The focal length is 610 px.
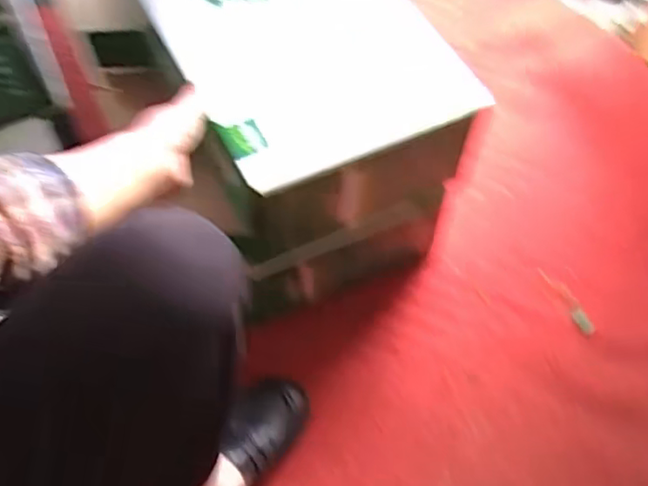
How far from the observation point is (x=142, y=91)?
0.88 metres

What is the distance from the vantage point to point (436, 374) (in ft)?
2.54

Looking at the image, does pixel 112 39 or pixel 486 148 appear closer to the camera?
pixel 112 39

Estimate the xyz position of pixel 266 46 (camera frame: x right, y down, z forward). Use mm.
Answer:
(-73, -253, 818)

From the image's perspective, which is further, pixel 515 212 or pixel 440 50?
pixel 515 212

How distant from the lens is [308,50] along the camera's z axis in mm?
835

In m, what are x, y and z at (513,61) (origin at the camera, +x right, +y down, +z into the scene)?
(0.316, -0.299, 1.042)

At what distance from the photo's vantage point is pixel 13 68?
30.89 inches

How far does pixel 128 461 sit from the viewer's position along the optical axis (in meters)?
0.49

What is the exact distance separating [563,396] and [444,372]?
5.84 inches

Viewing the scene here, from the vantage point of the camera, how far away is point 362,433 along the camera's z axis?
28.50 inches

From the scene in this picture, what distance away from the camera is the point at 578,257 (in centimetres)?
86.0

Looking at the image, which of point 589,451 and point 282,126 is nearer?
point 589,451

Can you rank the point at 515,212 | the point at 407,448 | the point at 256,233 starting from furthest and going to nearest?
the point at 515,212
the point at 407,448
the point at 256,233

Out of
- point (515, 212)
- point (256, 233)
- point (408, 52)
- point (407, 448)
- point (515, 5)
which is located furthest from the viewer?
point (515, 5)

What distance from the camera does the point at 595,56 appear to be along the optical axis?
3.253 feet

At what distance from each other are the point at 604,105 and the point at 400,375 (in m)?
0.54

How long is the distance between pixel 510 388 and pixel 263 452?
1.043 feet

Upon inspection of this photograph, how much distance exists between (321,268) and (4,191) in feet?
1.34

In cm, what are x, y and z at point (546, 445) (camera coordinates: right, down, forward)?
(26.7, 24.3, 71.4)

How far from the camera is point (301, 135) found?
37.26 inches

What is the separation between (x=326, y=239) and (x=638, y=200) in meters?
0.48

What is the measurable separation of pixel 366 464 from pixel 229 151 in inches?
15.36
